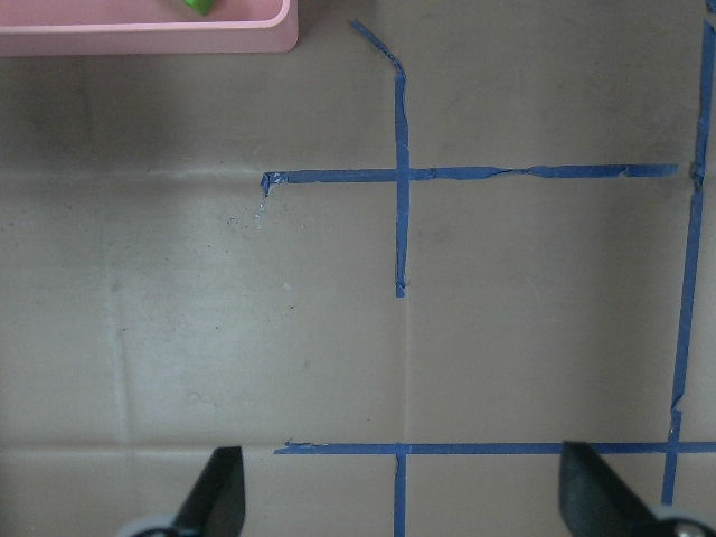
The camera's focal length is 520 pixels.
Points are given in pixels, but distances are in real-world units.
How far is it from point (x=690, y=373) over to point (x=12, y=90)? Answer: Just about 61.5 centimetres.
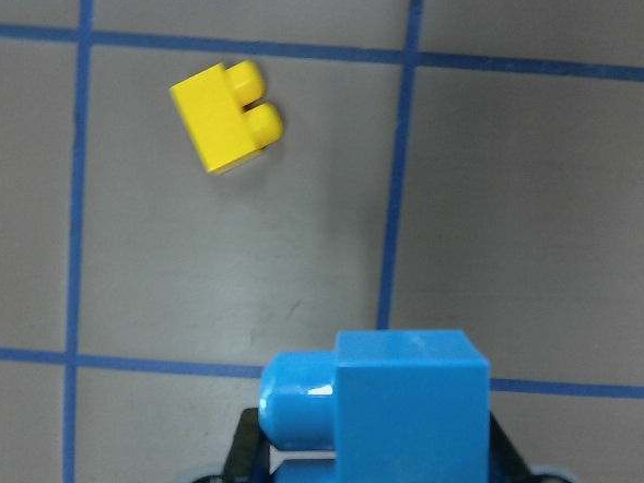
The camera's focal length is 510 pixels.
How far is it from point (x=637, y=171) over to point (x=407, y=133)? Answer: Just about 17.4 centimetres.
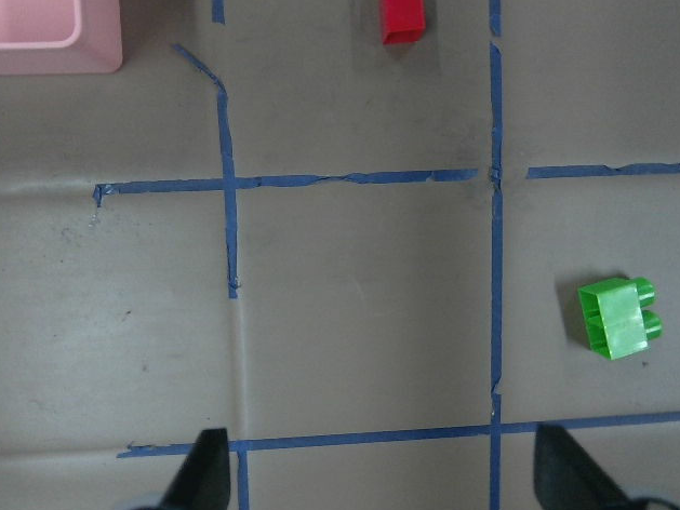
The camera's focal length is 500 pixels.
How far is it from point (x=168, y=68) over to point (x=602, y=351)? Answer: Just about 45.8 centimetres.
